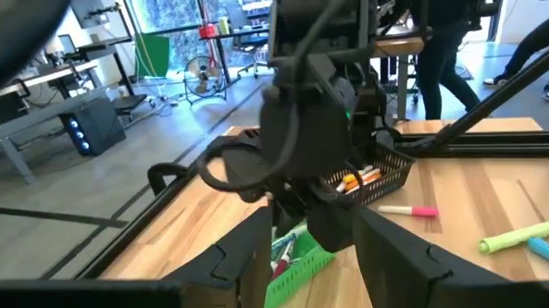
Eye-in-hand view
If a gripper meant to grasp the leftmost of the blue marker at [541, 248] or the pink marker at [426, 212] in the image slipped onto the other one, which did it end up grasping?
(a) the pink marker
(b) the blue marker
(b)
Is the pink marker at [426, 212] neither right of the centre nor in the exact middle of the photo?
(a) yes
(b) no
(b)
Suppose the blue marker at [541, 248] was the goal and the gripper had been traveling to the right as the camera sees it. Has it stopped short or overshot?
(a) stopped short
(b) overshot
(a)
